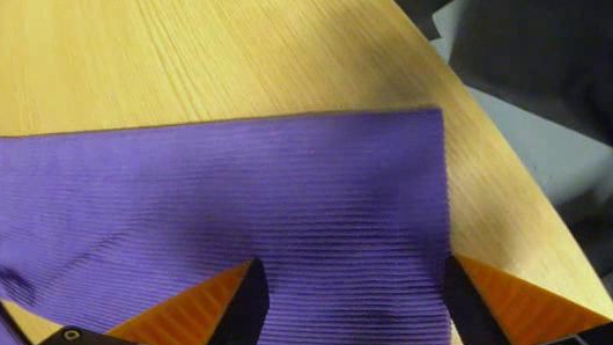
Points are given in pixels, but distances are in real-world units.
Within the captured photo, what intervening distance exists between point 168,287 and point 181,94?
10.7cm

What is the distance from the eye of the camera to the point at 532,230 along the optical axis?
0.14 m

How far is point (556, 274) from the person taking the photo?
0.454 ft

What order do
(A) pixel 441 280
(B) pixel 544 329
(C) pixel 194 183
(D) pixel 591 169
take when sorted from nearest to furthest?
1. (B) pixel 544 329
2. (A) pixel 441 280
3. (C) pixel 194 183
4. (D) pixel 591 169

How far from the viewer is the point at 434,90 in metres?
0.15

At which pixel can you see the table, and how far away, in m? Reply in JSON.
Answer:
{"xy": [205, 21], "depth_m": 0.176}

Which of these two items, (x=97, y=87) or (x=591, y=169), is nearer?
(x=97, y=87)

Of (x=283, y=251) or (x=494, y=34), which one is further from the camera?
(x=494, y=34)

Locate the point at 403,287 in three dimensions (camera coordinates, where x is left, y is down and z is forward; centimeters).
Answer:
(-3.9, 5.6, 14.7)

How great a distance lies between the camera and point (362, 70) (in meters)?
0.16

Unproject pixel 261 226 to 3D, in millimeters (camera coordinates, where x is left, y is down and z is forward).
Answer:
(19, 27, 159)

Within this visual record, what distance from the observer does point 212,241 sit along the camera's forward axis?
0.532ft

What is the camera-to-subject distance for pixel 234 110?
0.552 feet

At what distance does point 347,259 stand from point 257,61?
0.11 metres

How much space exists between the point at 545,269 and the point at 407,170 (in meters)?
0.09

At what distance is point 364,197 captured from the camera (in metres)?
0.15

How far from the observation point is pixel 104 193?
17.5 centimetres

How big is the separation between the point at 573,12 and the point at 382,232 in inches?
20.16
